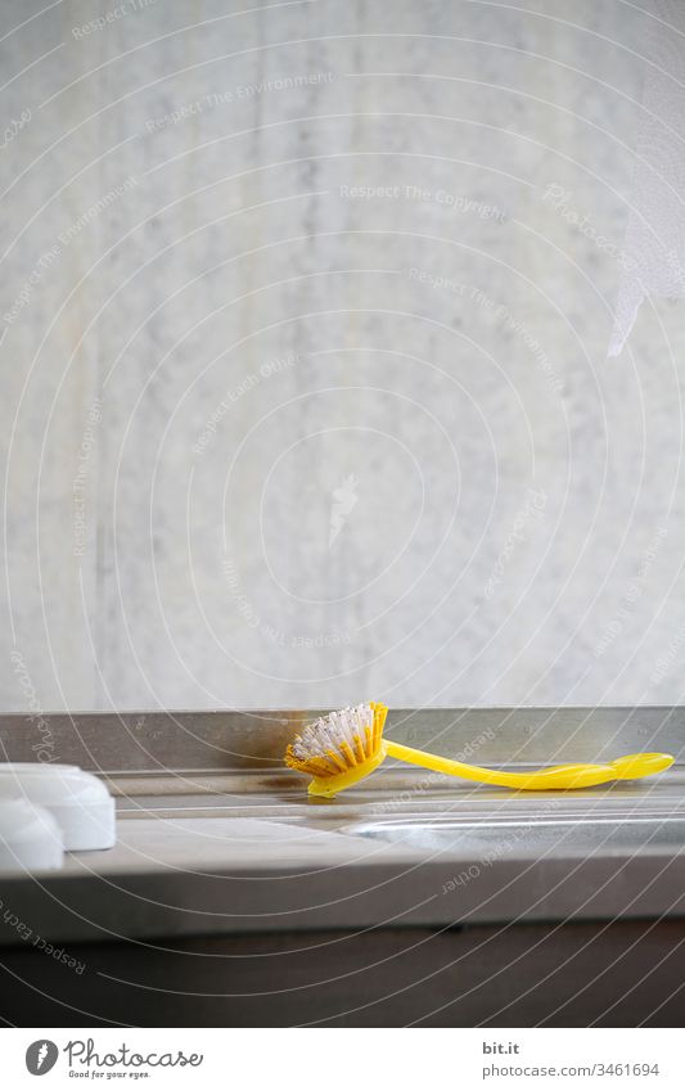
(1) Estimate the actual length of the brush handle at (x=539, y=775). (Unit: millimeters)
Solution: 191 millimeters
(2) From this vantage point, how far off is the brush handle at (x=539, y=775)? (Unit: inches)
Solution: 50 inches
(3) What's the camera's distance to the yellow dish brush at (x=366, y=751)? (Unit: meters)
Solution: 1.23 meters
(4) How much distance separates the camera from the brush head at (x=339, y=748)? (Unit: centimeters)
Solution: 122 centimeters
